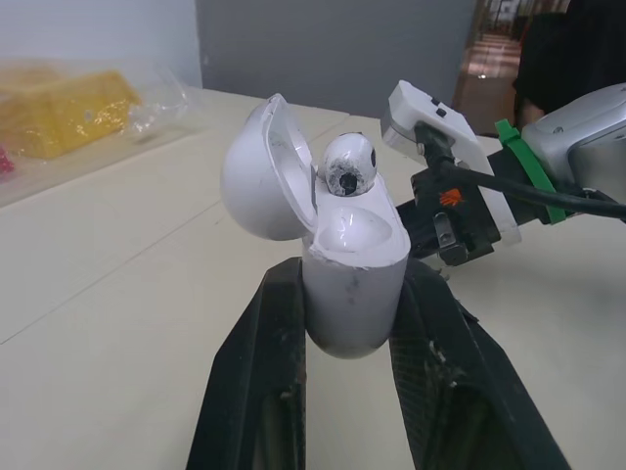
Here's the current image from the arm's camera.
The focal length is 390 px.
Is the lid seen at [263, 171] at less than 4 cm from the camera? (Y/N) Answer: N
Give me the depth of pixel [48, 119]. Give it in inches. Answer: 16.1 in
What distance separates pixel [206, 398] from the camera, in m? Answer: 0.059 m
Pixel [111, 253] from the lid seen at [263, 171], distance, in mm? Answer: 267 mm
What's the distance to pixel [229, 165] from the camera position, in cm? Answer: 6.9 cm
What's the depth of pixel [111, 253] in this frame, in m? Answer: 0.289 m
